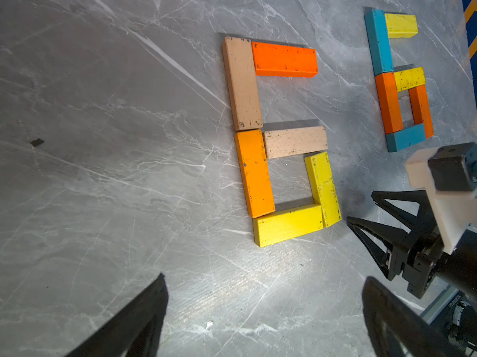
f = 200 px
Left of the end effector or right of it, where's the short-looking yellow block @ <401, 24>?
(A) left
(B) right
B
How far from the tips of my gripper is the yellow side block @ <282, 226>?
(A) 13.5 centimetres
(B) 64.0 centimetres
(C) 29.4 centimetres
A
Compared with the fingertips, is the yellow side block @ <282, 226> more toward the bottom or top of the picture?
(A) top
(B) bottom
A
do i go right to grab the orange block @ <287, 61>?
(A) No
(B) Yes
B
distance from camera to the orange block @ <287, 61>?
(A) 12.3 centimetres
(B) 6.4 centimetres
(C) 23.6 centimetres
C
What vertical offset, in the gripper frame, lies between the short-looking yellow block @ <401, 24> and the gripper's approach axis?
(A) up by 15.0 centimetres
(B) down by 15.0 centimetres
A
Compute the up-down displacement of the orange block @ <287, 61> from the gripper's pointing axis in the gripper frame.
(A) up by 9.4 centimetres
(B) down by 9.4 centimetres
A
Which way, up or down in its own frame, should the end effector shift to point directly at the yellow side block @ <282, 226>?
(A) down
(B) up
A
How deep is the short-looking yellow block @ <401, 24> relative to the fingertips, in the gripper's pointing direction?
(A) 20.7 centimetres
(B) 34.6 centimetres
B
